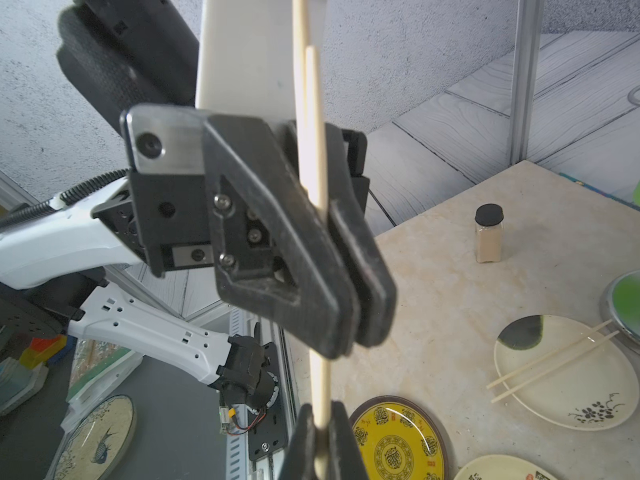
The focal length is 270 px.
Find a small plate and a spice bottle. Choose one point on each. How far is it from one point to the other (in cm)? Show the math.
Small plate: at (586, 395), depth ≈ 34.7 cm
Spice bottle: at (490, 212), depth ≈ 47.0 cm
Difference across the image ≈ 24.3 cm
Depth difference = 47.0 - 34.7 = 12.3 cm
Total distance = √(difference across the image² + depth difference²) = √(24.3² + 12.3²) = 27.2 cm
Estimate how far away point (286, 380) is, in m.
0.521
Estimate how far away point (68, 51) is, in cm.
12.9
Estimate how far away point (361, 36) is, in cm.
48.3
